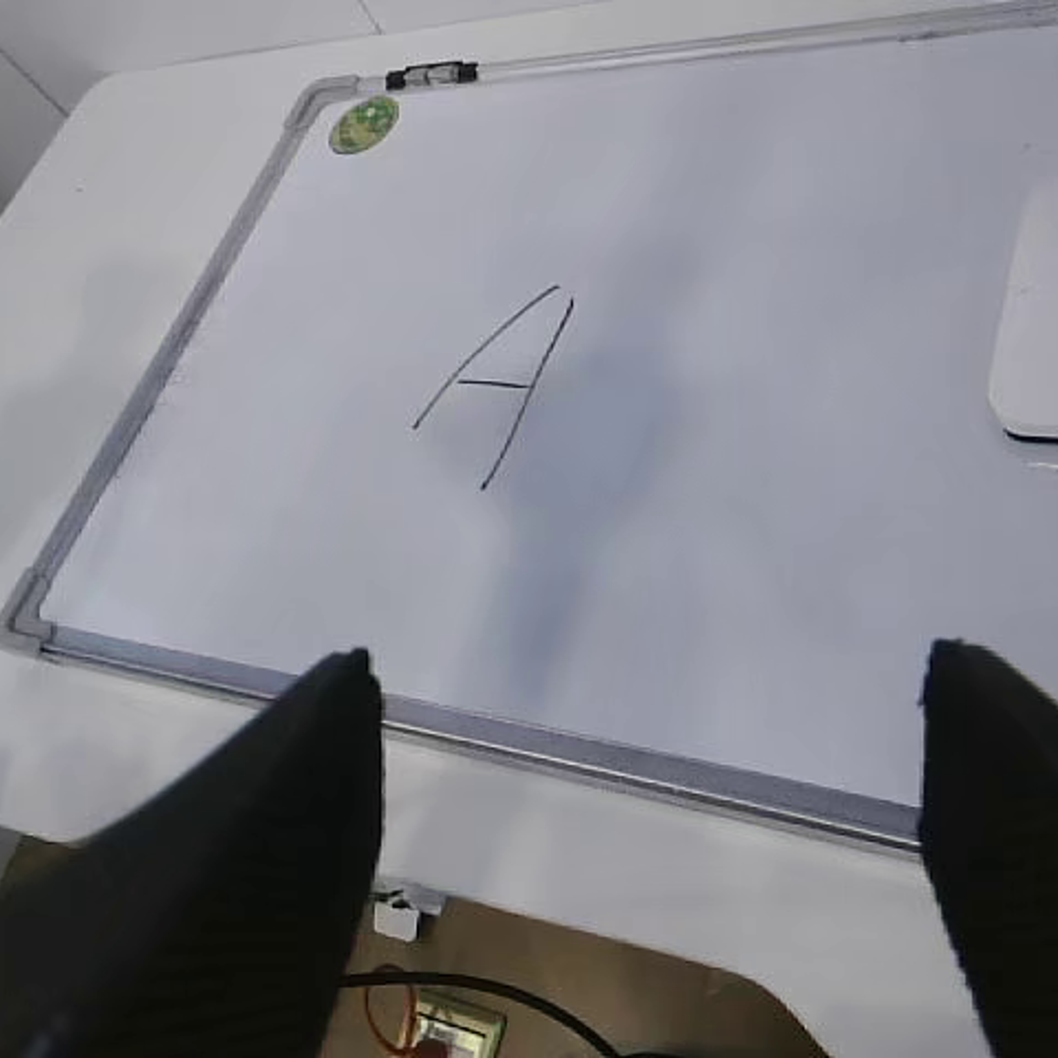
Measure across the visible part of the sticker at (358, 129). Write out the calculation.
Actual size ≈ 5.6 cm
Opposite edges: (332, 149), (395, 102)
Apparent size = sqrt((395 - 332)^2 + (149 - 102)^2) = 79 px
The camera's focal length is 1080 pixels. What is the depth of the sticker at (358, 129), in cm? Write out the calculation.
Distance from the camera = focal length * actual size / apparent size = 1080 * 5.6 / 79 = 76.6 cm
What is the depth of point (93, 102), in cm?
94.2
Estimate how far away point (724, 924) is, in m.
0.41
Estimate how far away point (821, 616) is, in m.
0.46
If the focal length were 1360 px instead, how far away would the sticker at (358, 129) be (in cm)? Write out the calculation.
Distance from the camera = focal length * actual size / apparent size = 1360 * 5.6 / 79 = 96.4 cm
